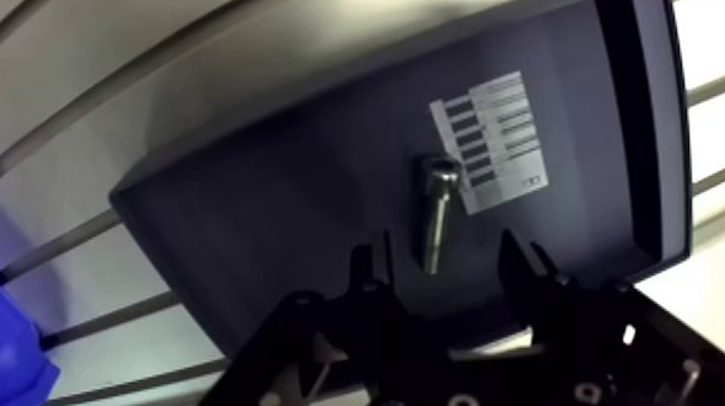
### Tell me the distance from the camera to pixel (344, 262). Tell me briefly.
Maybe 196 millimetres.

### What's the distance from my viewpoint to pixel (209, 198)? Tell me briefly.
Looks like 180 millimetres.

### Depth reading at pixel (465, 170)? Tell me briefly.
Maybe 178 millimetres.

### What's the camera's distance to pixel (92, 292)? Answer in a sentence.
It's about 214 millimetres away.

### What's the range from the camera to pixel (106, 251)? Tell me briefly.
202 millimetres, roughly.

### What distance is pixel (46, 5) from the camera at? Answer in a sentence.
That's 146 millimetres.

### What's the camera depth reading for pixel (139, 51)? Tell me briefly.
Roughly 159 millimetres from the viewpoint.

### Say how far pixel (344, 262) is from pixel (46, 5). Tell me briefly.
Roughly 166 millimetres.

